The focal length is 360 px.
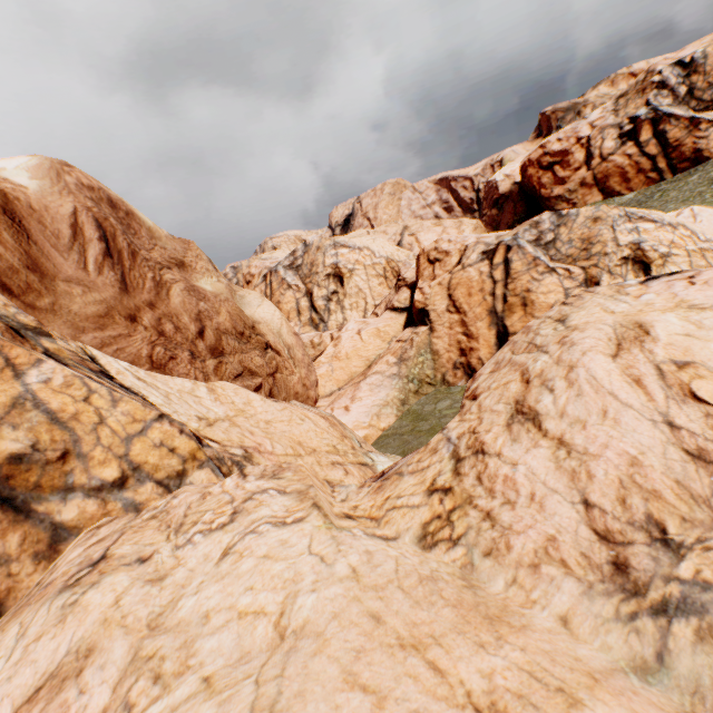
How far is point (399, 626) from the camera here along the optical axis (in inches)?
94.4

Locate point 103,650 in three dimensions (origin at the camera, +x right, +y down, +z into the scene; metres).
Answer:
(-1.94, 2.25, 2.73)

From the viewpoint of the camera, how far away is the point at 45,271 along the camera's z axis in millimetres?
8922

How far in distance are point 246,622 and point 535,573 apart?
224cm

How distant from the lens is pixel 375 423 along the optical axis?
17984 mm

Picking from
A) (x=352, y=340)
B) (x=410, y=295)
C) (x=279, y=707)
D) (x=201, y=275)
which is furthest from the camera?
(x=410, y=295)

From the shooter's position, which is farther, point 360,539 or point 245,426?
point 245,426

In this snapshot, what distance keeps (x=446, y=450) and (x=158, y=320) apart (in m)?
10.3

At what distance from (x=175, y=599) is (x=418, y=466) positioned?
8.76 feet

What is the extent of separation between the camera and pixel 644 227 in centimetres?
1667

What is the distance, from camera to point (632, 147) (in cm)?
4569

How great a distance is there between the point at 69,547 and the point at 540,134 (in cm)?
9055

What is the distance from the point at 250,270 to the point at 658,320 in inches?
1943

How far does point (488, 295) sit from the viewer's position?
19188 millimetres

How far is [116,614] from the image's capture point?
2953mm

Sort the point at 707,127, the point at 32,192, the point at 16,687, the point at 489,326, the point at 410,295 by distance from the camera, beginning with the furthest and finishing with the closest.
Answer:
the point at 707,127 > the point at 410,295 > the point at 489,326 > the point at 32,192 > the point at 16,687

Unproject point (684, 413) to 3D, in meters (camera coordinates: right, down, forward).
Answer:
(2.79, 0.49, 3.04)

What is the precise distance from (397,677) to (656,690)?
1.46m

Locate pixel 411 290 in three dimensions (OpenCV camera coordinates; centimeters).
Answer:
(411, -494, 2658)

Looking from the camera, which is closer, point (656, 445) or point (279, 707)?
point (279, 707)

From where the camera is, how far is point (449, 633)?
2.31 m

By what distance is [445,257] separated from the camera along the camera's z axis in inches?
915

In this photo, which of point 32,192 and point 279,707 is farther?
point 32,192
